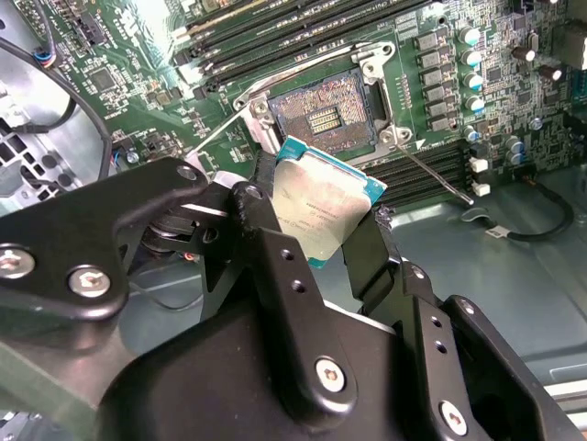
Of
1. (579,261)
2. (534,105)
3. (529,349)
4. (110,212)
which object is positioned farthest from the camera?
(534,105)

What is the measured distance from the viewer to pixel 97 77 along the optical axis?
0.732 feet

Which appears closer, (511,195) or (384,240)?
(384,240)

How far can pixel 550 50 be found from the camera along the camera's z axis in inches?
8.18

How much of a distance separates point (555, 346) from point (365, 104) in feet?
0.542

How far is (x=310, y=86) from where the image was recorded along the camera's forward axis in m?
0.222

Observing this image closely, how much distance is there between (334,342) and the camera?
0.070m

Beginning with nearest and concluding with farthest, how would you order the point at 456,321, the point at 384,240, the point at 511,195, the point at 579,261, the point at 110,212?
the point at 110,212 < the point at 456,321 < the point at 384,240 < the point at 579,261 < the point at 511,195

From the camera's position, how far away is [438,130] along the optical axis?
0.232 m

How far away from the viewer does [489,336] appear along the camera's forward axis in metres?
0.099

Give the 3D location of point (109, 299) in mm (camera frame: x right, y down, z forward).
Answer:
(-31, 13, 60)

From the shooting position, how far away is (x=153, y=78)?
0.731 feet

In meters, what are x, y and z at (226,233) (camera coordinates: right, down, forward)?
(-0.020, 0.005, 0.112)

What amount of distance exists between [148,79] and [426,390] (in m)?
0.226

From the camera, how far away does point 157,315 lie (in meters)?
0.291

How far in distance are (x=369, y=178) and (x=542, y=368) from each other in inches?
4.91

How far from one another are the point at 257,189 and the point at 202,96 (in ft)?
0.447

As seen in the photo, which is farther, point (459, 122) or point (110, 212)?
point (459, 122)

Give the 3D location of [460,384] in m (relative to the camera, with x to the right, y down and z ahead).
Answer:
(0.036, 0.035, 0.077)

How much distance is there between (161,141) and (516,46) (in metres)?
0.228

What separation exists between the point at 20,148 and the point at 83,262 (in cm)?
25.0

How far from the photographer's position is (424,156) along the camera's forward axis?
0.249 meters

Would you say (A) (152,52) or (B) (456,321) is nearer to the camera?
(B) (456,321)
